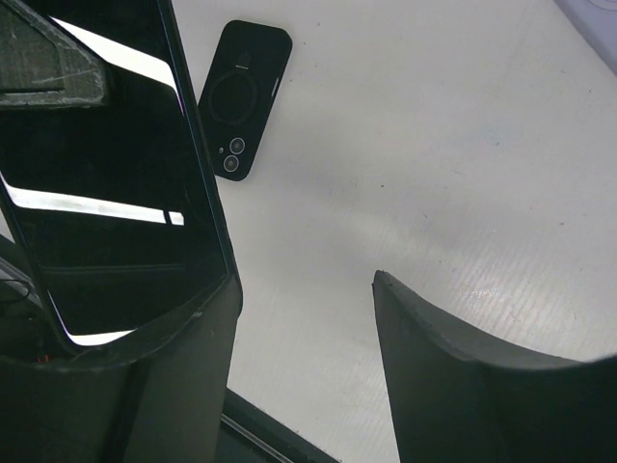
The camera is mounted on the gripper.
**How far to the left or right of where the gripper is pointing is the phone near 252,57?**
left 5.4 cm

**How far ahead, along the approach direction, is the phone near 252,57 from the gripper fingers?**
27.7 cm

